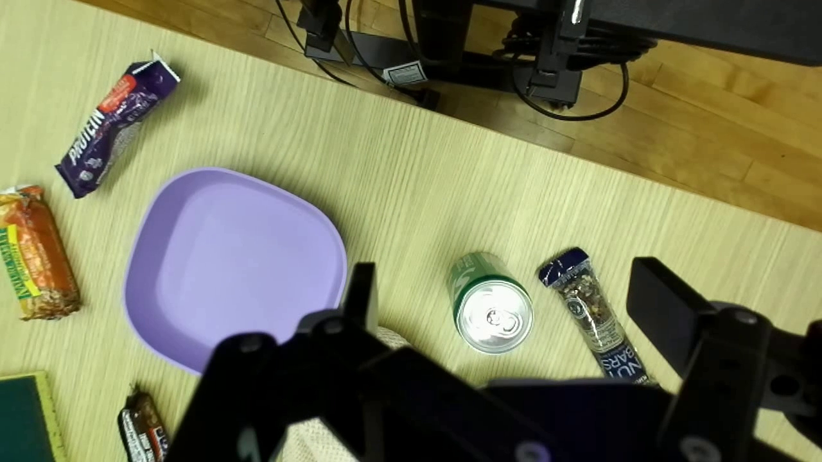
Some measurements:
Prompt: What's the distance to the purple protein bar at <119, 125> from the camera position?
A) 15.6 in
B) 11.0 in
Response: A)

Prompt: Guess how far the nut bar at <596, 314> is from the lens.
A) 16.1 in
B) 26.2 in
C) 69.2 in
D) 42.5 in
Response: A)

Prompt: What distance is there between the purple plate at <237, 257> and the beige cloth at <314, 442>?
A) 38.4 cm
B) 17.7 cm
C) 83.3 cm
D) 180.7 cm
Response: B)

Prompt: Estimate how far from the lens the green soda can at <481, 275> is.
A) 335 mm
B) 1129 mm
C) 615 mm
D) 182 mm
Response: A)

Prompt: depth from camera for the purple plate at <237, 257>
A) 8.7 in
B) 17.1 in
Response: B)

